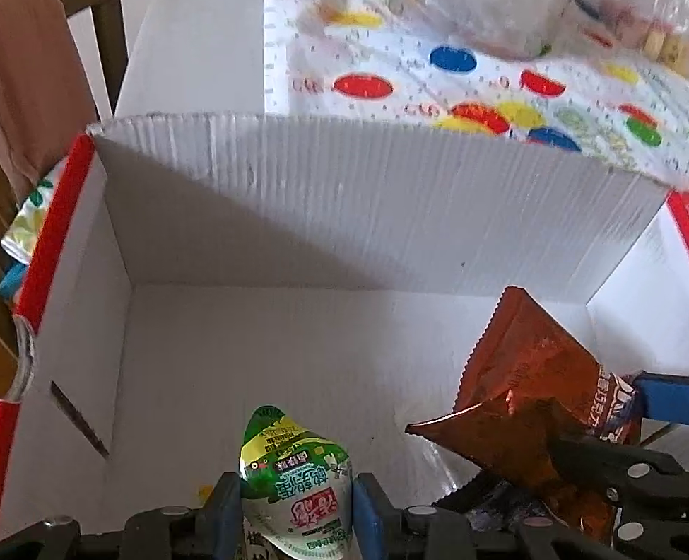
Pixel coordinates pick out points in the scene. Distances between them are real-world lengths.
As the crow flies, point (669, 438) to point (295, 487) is 18.2 cm.
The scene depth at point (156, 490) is 20.3 cm.
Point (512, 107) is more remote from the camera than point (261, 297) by 14.8 cm.
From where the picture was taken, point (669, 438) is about 20.2 cm away.
